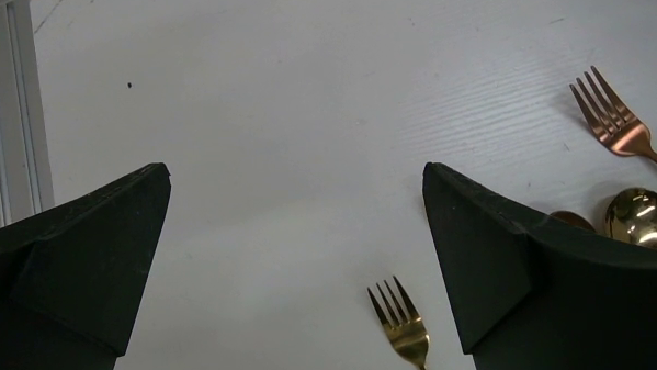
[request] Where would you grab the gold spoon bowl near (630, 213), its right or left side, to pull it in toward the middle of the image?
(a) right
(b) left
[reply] b
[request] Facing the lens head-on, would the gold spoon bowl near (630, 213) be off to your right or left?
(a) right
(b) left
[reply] b
